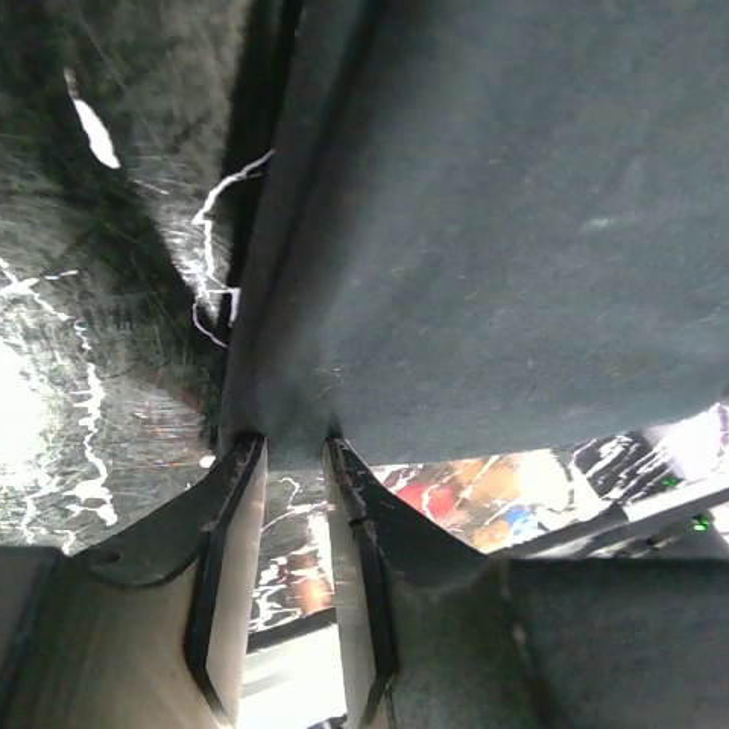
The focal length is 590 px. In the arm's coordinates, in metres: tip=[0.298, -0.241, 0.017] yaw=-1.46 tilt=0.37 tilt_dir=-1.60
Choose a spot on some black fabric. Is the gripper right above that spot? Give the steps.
Black fabric: pixel (529, 257)
Where the gripper would land: (285, 438)
Gap right in the image ≈ 0.053 m
Gap up in the image ≈ 0.047 m
Image right, in the arm's axes = (cos(yaw), sin(yaw)) = (cos(-1.46), sin(-1.46)) = (0.111, -0.994)
Image up, in the arm's axes = (-sin(yaw), cos(yaw)) = (0.994, 0.111)
Move = gap right × image right + gap up × image up = 0.053 × (0.111, -0.994) + 0.047 × (0.994, 0.111) = (0.053, -0.047) m
Goal = tip + move = (0.298, -0.241) + (0.053, -0.047) = (0.351, -0.288) m
Length of the move = √(0.053² + (-0.047)²) = 0.071 m
Lined up (within 0.02 m)? 0.071 ≥ 0.02, so no
